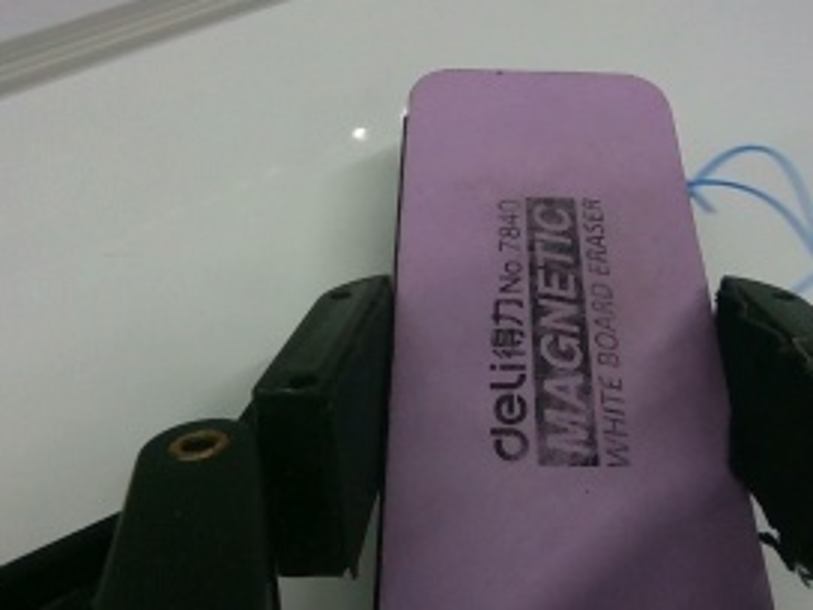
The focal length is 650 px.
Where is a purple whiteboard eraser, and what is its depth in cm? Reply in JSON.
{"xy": [569, 554], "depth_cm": 7.7}
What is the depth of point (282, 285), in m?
0.133
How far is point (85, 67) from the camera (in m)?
0.159
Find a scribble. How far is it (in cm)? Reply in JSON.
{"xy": [808, 225], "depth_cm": 14.7}
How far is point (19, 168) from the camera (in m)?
0.144
